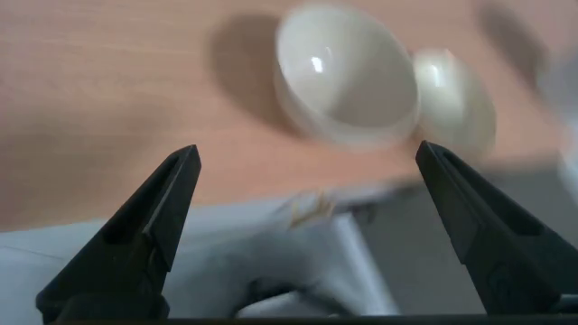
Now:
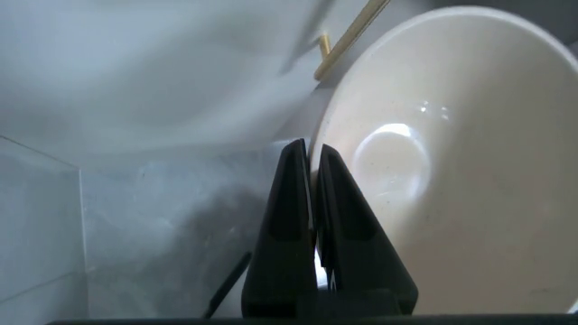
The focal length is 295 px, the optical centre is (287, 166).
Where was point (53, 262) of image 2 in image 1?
out of view
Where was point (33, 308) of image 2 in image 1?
out of view
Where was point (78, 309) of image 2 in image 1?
out of view
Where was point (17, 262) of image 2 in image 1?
out of view
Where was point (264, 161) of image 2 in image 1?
[247, 232]
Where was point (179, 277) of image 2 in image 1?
out of view
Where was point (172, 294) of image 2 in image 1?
out of view
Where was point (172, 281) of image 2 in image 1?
out of view
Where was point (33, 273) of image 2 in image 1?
out of view
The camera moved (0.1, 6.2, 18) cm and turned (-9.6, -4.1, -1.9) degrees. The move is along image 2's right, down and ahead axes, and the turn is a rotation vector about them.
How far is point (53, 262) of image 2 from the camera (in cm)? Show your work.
In image 1: out of view, so can't triangulate
Depth by eye ≈ 51.3 cm
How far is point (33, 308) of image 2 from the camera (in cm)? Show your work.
In image 1: out of view, so can't triangulate
Depth by eye ≈ 44.2 cm
